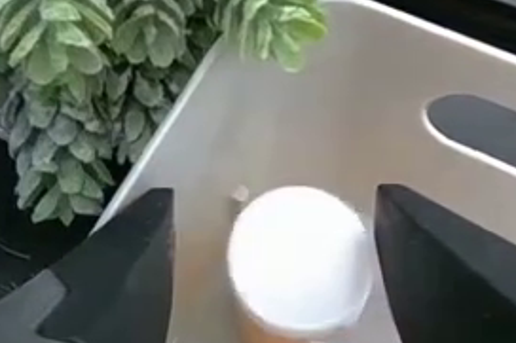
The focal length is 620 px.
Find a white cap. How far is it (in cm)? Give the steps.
Position in the image: (300, 262)
Opposite edges: (278, 188), (321, 337)
Size in pixels = sqrt((321 - 278)^2 + (337 - 188)^2) = 155 px
Actual size ≈ 2.5 cm
Depth = focal length * actual size / size in pixels = 620 * 2.5 / 155 = 10.0 cm
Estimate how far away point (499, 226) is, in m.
0.146
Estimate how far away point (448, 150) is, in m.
0.136
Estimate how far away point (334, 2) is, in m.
0.117
